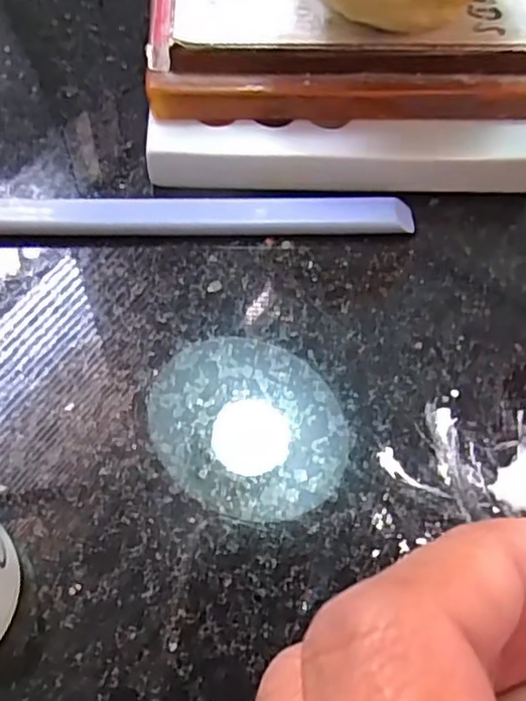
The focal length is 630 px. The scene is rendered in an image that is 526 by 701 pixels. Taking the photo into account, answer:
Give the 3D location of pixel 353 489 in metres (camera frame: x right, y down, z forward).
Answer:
(0.017, 0.027, 0.119)

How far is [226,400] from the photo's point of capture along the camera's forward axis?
5.04 inches

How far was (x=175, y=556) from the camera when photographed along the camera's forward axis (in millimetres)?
110

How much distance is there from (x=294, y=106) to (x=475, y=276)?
0.189 feet

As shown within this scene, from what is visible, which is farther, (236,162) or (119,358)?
(236,162)

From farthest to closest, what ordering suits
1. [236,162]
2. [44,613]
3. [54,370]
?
1. [236,162]
2. [54,370]
3. [44,613]

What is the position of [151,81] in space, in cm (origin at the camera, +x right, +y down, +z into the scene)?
(-2.6, -6.1, 15.2)

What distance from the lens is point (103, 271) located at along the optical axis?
144 mm

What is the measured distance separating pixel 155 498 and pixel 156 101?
92mm

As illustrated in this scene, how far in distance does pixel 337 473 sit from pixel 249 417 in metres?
0.02

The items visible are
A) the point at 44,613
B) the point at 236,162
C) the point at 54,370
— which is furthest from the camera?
the point at 236,162

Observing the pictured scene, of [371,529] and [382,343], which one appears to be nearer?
[371,529]

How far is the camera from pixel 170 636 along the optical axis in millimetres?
102

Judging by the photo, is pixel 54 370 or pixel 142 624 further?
pixel 54 370

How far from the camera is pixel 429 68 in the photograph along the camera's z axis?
15.6cm

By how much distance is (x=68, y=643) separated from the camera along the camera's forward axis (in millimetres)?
100

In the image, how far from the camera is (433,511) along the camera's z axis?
11.7 centimetres

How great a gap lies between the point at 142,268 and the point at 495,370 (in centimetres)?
8.0

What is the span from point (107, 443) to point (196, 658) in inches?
1.73

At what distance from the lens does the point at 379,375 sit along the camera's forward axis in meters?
0.13

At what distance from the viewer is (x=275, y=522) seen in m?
0.11

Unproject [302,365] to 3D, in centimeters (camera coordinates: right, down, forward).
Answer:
(0.8, 0.3, 13.4)

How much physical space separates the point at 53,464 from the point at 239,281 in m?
0.06
